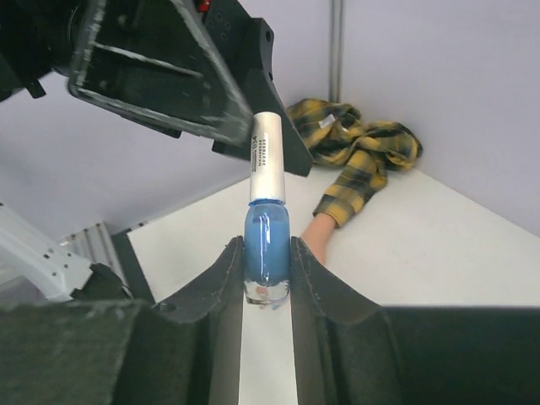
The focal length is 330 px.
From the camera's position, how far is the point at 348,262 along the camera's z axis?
2.156 ft

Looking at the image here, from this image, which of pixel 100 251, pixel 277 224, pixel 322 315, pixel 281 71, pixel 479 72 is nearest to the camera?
pixel 322 315

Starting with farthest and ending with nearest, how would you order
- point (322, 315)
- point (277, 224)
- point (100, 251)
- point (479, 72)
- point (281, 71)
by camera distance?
point (281, 71)
point (100, 251)
point (479, 72)
point (277, 224)
point (322, 315)

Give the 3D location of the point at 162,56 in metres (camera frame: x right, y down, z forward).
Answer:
(-0.049, -0.068, 0.147)

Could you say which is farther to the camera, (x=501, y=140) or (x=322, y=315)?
(x=501, y=140)

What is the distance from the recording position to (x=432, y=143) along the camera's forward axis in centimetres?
77.8

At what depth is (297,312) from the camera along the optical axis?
0.332ft

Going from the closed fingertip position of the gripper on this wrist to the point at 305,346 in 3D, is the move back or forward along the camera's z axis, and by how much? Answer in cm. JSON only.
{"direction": "back", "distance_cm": 6.9}

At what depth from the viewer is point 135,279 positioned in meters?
0.679

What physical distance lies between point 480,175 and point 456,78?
0.212 metres

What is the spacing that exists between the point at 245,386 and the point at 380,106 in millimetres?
730

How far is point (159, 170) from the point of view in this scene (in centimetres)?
82.2

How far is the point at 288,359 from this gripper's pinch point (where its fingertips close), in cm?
44.2

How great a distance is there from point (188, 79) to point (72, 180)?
709 millimetres

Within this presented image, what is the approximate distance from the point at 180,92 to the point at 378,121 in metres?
0.813

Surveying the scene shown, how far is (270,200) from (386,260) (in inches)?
22.40

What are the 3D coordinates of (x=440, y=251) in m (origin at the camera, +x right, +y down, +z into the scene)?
(0.338, 0.089, 0.655)

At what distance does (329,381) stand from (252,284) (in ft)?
0.246

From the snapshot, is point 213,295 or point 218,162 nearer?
point 213,295

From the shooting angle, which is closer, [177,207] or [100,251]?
[100,251]

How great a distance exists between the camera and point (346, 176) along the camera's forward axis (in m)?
0.794

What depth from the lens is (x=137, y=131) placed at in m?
0.741

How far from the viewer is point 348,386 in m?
0.052

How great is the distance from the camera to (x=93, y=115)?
0.673 meters

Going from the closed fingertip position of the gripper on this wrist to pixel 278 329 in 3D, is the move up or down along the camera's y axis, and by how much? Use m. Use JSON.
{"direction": "down", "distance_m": 0.194}

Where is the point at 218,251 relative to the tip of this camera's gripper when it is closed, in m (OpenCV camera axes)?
(-0.113, 0.080, 0.563)

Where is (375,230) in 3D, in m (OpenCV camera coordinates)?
(0.226, 0.053, 0.714)
